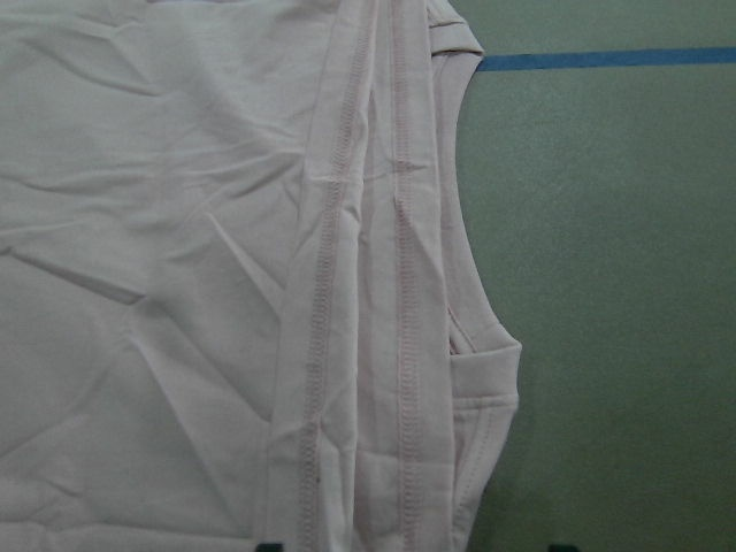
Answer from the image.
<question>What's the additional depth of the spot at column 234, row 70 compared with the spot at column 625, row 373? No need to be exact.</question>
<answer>around 3 inches</answer>
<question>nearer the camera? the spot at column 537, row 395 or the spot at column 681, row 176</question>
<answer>the spot at column 537, row 395</answer>
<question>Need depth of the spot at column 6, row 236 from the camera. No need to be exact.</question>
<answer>around 10 inches</answer>
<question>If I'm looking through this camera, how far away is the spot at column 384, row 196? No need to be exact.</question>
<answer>around 9 inches</answer>
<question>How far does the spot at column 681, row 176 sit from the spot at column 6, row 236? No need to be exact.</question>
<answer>around 12 inches</answer>
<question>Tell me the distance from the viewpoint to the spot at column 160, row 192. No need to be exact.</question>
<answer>around 10 inches</answer>
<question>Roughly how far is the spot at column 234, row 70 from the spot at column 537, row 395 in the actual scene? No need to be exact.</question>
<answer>around 9 inches</answer>
